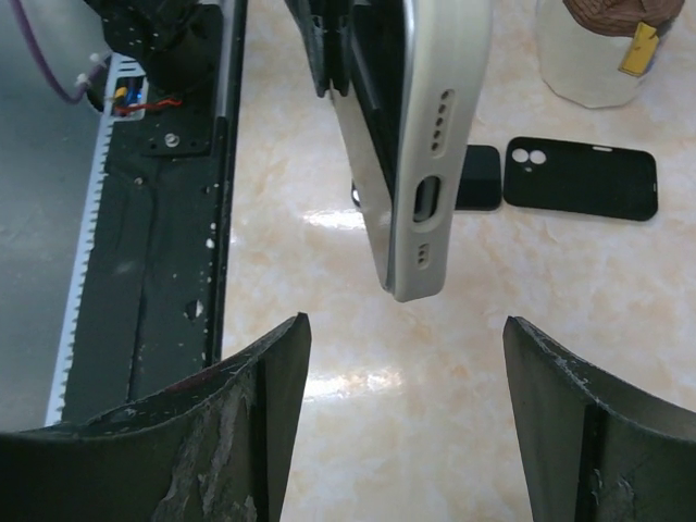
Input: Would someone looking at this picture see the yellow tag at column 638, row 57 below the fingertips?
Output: No.
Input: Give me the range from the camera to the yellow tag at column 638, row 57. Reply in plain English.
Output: About 43.2 cm from the camera.
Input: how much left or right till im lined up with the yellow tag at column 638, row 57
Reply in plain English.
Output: Something like 20.8 cm right.
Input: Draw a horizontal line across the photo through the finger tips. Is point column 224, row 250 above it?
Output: Yes.
